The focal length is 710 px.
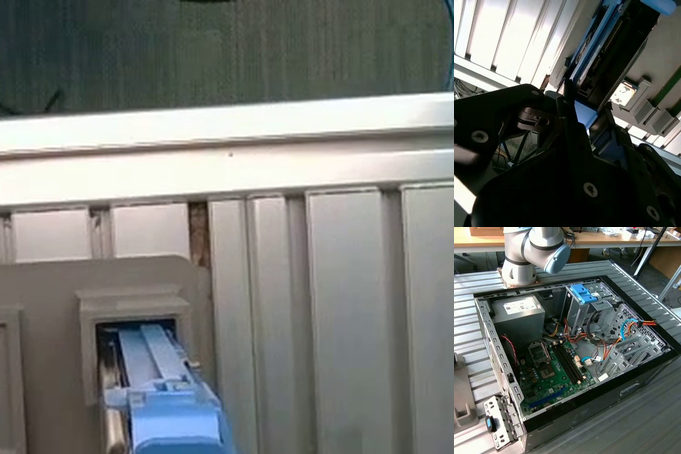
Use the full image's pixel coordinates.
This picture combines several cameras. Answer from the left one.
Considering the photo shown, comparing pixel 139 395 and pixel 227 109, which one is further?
pixel 227 109

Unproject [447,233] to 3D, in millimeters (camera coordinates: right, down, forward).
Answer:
(90, 3, 311)

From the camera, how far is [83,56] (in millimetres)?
1100

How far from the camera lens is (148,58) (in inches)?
44.07

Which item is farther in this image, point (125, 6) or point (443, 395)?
point (125, 6)

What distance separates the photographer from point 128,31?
111.3 centimetres

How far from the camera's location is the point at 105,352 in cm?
23.8

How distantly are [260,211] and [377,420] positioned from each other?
0.327 feet

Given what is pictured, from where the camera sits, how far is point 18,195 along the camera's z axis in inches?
10.97

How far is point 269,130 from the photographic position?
0.972ft

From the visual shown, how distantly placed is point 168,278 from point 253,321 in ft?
0.138

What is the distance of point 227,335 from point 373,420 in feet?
0.232

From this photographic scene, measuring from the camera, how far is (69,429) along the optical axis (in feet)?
0.902

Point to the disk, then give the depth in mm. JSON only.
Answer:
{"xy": [171, 413], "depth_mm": 141}

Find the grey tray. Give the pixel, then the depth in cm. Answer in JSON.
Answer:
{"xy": [29, 287], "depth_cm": 27.3}

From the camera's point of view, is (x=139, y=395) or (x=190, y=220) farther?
(x=190, y=220)

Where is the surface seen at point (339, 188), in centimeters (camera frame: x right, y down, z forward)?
(4.5, -1.6, 30.3)

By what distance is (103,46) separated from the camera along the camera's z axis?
1106 millimetres

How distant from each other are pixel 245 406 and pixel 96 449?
64 millimetres
